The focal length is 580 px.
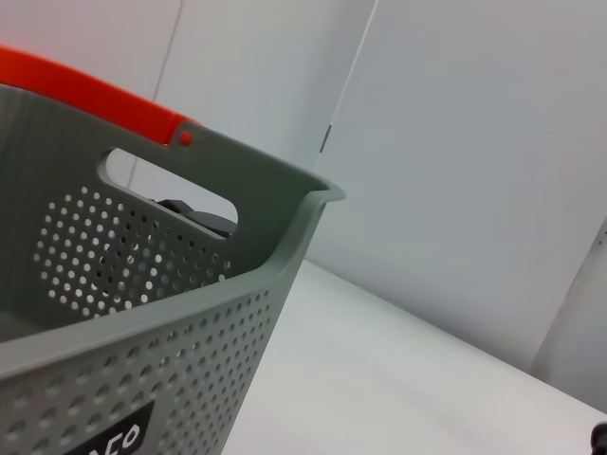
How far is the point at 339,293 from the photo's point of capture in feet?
2.534

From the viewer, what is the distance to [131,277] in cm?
39.1

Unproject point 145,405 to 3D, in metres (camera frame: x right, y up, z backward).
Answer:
(-0.053, -0.061, -0.205)

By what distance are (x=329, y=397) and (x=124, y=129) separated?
0.275 meters

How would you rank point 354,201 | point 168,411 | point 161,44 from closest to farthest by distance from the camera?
point 168,411 < point 161,44 < point 354,201

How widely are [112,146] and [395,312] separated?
0.503m

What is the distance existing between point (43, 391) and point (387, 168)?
70.7 cm

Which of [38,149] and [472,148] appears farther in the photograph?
[472,148]

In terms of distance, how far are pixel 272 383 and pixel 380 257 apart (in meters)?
0.393

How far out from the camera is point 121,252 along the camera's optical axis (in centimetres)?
39.2

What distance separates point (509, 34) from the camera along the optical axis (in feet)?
2.430

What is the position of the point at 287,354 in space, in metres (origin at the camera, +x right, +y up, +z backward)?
(-0.008, -0.115, -0.542)

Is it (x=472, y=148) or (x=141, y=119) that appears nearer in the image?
(x=141, y=119)

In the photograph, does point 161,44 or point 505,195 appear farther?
point 505,195

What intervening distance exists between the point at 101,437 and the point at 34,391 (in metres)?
0.047

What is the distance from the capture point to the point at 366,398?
1.694 feet

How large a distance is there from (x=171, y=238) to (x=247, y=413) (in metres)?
0.145

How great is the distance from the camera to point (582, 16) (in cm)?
70.8

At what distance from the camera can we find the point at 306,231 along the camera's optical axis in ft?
0.881

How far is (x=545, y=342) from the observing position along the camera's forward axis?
774 mm

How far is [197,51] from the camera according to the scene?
0.542 meters

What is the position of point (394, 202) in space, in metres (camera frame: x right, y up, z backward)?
(0.138, 0.041, -0.820)

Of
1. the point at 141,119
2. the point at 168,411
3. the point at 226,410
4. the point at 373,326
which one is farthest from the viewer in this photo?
the point at 373,326
